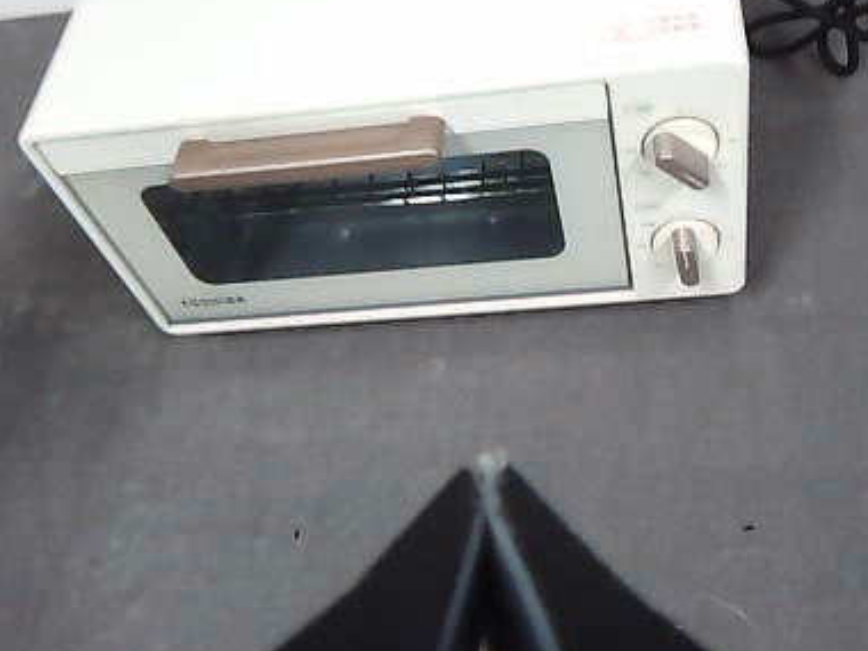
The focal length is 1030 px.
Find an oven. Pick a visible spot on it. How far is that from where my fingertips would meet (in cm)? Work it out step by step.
Where the fingertips would meet: at (490, 492), depth ≈ 13.4 cm
Oven: at (405, 3), depth ≈ 52.0 cm
Ahead = object depth - fingertip depth = 52.0 - 13.4 = 38.6 cm
Right of the fingertips ≈ -4.3 cm
Down from the fingertips ≈ -17.3 cm
Straight-line distance = √(ahead² + right² + down²) = √(38.6² + (-4.3)² + (-17.3)²) = 42.5 cm
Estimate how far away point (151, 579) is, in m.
0.579
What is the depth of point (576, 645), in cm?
8.6
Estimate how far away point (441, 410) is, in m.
0.614
